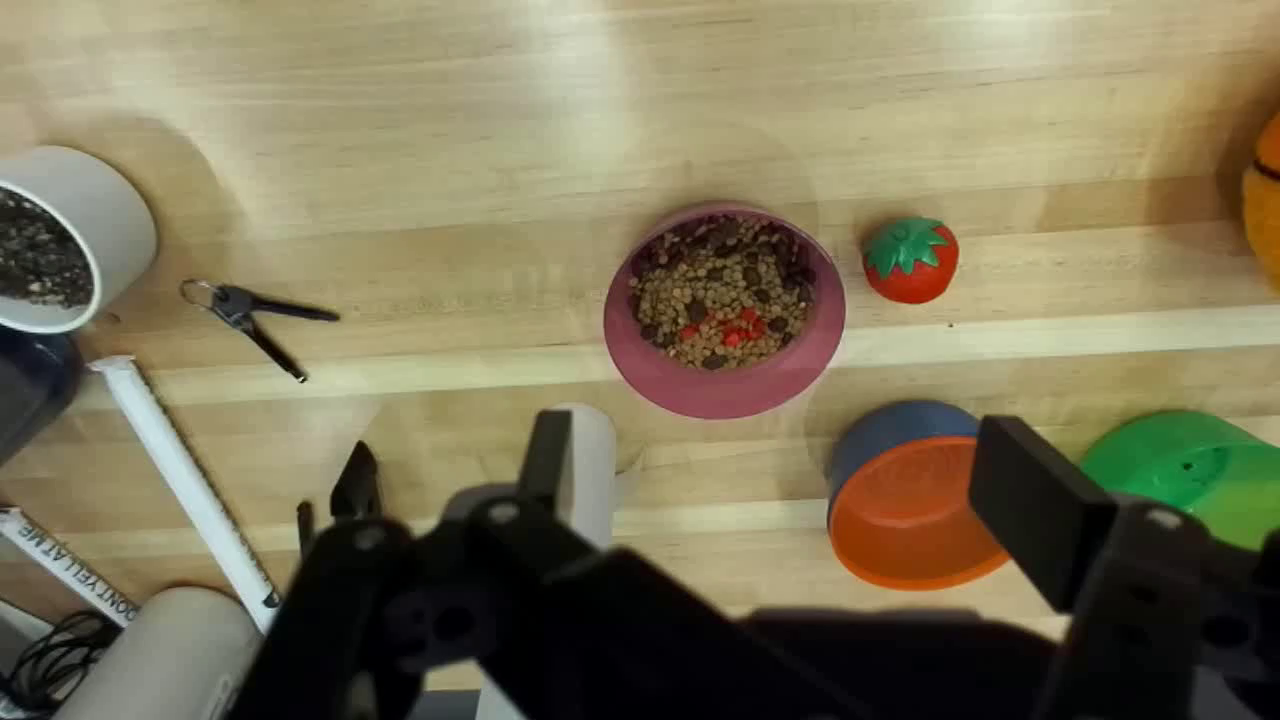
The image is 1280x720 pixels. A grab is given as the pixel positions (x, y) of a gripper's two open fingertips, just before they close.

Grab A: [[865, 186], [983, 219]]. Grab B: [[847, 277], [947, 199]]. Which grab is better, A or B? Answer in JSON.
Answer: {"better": "B", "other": "slips"}

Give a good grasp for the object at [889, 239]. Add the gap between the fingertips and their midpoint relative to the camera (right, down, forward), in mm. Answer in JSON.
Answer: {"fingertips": [[845, 282], [962, 208]], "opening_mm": 66, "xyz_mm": [134, -59, 377]}

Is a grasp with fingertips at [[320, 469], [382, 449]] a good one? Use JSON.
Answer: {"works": true}

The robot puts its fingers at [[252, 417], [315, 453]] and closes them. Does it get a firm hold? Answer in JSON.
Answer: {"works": false, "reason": "misses"}

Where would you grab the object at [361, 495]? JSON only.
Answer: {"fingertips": [[336, 466], [385, 473]]}

